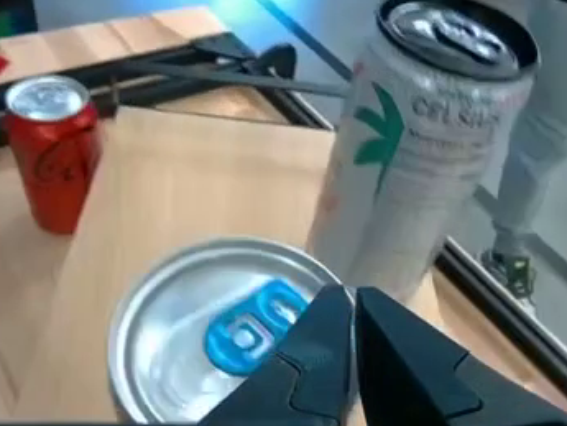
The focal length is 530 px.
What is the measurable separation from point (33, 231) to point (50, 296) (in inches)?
2.79

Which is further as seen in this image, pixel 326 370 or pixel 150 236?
pixel 150 236

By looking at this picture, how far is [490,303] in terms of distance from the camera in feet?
1.493

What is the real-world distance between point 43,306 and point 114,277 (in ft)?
0.600

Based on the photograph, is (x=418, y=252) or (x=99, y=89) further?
(x=99, y=89)

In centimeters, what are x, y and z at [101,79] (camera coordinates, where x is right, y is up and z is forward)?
(-19.6, 14.4, 58.8)

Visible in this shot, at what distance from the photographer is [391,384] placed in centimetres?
7.6

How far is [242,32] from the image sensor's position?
2.261 m

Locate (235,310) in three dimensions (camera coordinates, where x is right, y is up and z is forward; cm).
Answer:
(-1.0, -2.1, 11.6)

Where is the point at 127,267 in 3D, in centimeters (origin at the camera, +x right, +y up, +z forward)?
(-7.9, -2.7, 27.4)

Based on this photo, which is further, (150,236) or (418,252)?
(150,236)

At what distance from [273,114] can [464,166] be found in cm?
44.6

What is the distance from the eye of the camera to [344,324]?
0.279 feet

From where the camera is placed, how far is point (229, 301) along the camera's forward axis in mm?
117

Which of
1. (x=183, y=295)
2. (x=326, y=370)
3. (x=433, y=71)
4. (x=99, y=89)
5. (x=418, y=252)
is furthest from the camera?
(x=99, y=89)

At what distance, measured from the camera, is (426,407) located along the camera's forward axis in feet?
0.204

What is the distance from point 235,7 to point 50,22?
30.21 inches

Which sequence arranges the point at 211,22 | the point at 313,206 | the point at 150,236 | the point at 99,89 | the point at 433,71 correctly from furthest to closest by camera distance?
the point at 211,22 > the point at 99,89 > the point at 313,206 > the point at 150,236 > the point at 433,71

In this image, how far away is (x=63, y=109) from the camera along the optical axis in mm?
389

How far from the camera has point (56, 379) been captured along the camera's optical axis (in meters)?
0.231

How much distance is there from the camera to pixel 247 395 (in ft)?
0.209

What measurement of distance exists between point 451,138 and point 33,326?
0.357 meters

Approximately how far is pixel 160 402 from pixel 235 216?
21.0 cm
